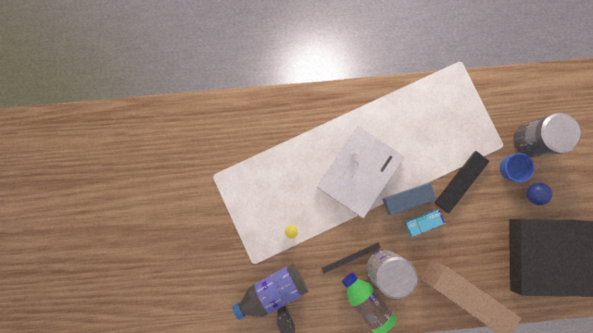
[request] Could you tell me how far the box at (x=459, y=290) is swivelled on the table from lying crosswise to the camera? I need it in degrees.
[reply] 35
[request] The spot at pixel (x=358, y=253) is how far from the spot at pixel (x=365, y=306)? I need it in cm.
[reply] 10.4
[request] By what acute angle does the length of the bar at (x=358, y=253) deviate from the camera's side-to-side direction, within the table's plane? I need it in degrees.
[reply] 24
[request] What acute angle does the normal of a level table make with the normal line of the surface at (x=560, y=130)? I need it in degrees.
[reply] 0
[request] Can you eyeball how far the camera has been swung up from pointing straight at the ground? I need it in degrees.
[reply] 4
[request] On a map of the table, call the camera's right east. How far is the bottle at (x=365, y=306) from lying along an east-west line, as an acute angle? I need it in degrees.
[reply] 52
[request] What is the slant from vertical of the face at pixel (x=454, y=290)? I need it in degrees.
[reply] 90
